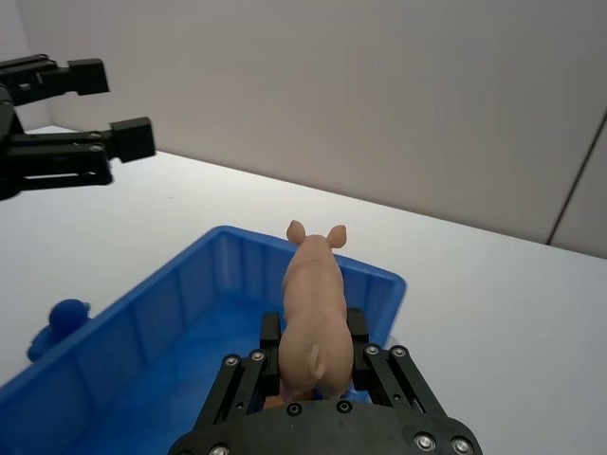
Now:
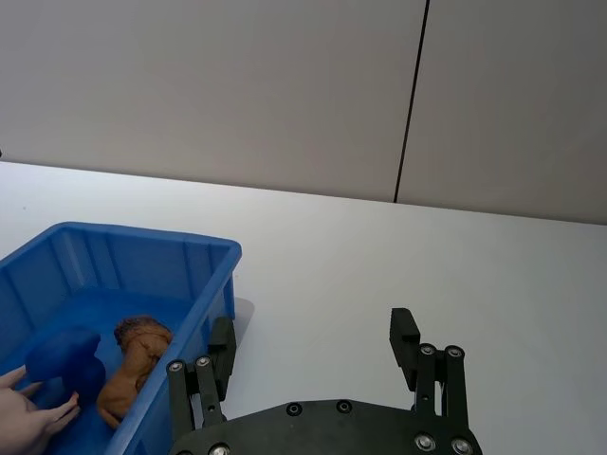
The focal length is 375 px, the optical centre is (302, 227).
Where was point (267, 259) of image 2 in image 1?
[409, 290]
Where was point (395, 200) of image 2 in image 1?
[548, 242]
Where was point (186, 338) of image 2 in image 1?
hidden
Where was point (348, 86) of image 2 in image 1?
[522, 110]
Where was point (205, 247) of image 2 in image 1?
[366, 276]
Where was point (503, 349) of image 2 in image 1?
out of view
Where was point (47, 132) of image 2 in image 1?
[196, 126]
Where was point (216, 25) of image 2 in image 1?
[382, 34]
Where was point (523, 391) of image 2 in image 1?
out of view
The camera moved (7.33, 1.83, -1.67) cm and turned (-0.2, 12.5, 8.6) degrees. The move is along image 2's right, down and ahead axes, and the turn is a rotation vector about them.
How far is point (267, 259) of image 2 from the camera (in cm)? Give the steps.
In image 1: (409, 290)
Lens distortion: small
Without the rotation = (409, 290) rotated by (0.2, -12.5, -8.6) degrees = (332, 276)
Disparity in x = 332 − 267 = 65 px
Pixels from centre = 332 − 302 = 30 px
Depth = (focal length × move right − pixels from centre × move ahead) ÷ disparity = (375 × 7.33 − 30 × (-1.67)) ÷ 65 = (2748.75 − (-50.1)) ÷ 65 = 2798.85 ÷ 65 = 43.1 cm
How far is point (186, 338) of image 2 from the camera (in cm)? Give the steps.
In image 1: hidden, so can't triangulate
Depth ≈ 23.2 cm
